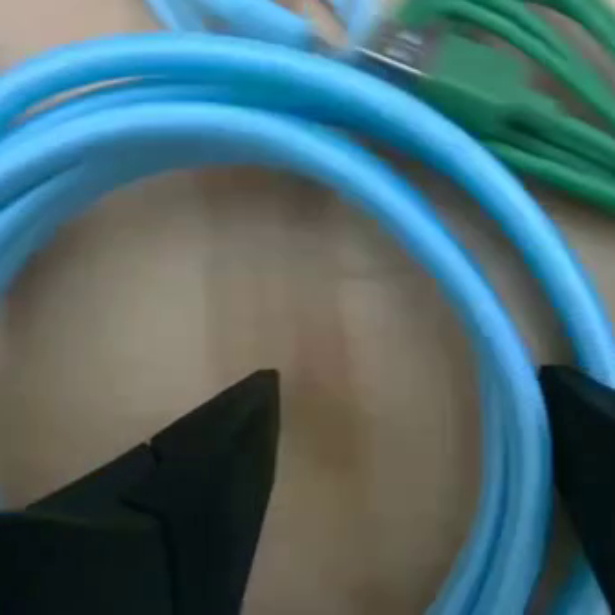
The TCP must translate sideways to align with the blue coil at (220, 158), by 0.032 m left.
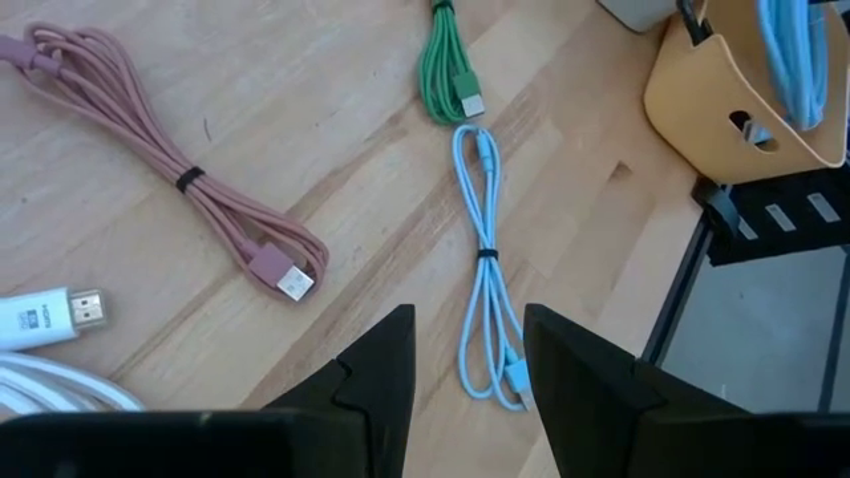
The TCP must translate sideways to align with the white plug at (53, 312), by 0.151 m left.
